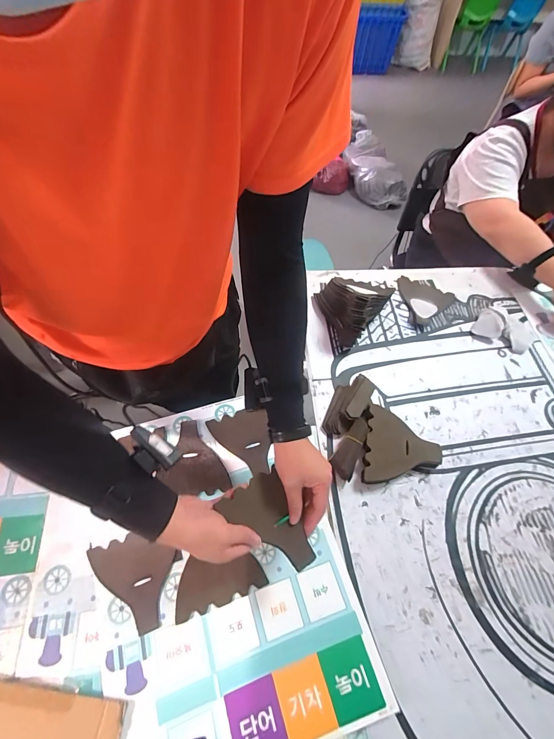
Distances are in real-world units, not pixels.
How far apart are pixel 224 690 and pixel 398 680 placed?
0.852ft

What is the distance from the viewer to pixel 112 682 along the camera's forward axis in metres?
0.475

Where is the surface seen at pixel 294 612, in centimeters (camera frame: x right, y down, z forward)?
(2.8, 38.6, 52.0)

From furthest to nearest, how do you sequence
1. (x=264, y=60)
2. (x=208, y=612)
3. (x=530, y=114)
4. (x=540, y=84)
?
(x=540, y=84) > (x=530, y=114) > (x=208, y=612) > (x=264, y=60)

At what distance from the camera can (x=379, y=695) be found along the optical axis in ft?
1.550

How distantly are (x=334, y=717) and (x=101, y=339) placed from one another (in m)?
0.619

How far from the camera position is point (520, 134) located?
35.39 inches

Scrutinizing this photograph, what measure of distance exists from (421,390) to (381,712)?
537 mm

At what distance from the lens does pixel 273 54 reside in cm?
22.1

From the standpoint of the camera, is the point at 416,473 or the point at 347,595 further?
the point at 416,473

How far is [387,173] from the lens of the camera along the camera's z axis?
212.3 centimetres

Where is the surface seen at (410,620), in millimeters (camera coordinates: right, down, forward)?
(216, 404, 526)

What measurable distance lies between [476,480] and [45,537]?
79.3 cm

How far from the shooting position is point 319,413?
26.61 inches

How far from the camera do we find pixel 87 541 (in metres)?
0.556

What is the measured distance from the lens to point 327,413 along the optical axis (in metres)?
0.673

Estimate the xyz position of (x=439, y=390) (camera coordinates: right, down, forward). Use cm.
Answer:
(36.1, 4.7, 72.5)

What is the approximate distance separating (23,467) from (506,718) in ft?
2.459

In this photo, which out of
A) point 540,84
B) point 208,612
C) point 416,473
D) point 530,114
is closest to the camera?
point 208,612

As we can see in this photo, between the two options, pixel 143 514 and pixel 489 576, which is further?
pixel 489 576

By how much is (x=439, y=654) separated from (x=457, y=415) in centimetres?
41.8

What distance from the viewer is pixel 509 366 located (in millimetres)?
766

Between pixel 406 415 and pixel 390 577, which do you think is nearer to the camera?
pixel 390 577
